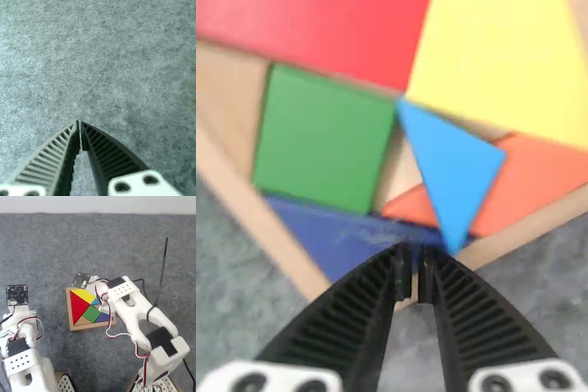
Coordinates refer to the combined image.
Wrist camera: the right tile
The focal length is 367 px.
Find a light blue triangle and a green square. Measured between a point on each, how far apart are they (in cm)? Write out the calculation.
Light blue triangle: at (450, 167), depth ≈ 10.8 cm
Green square: at (320, 139), depth ≈ 10.5 cm
Difference in the image plane ≈ 3.8 cm
Depth difference = 10.8 − 10.5 = 0.3 cm
Total distance = √(difference in the image plane² + depth difference²) = √(3.8² + 0.3²) = 3.8 cm
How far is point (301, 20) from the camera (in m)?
0.094
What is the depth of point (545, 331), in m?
0.149
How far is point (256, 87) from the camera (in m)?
0.103
